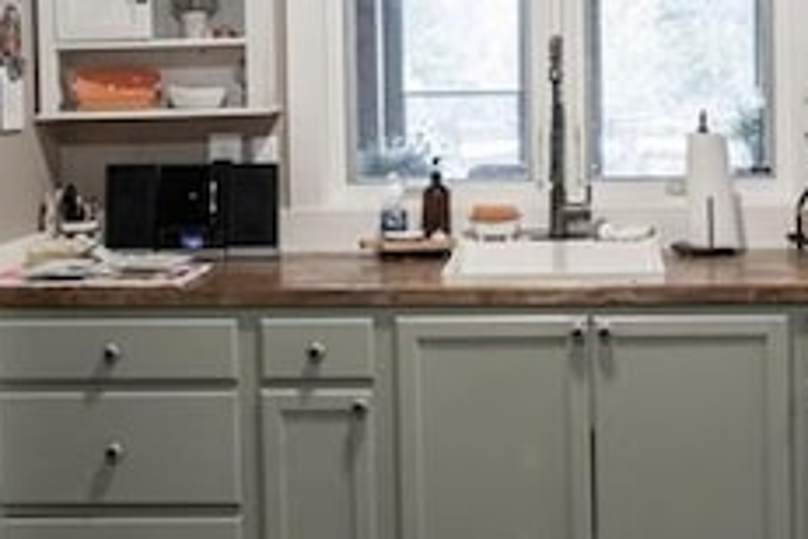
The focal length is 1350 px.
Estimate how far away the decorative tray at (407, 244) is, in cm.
341.2
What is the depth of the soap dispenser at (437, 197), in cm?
354.9
